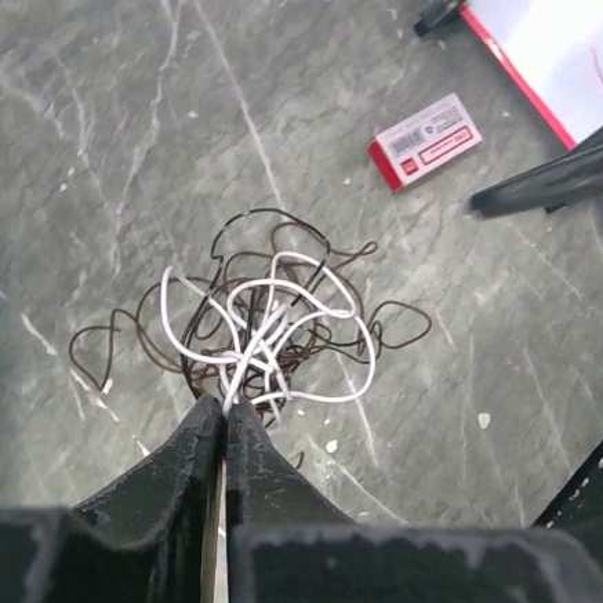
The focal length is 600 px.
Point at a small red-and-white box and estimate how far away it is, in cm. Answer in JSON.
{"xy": [422, 144], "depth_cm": 38.8}
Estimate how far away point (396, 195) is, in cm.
39.9
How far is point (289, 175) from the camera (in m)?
0.385
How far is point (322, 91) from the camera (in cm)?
39.6
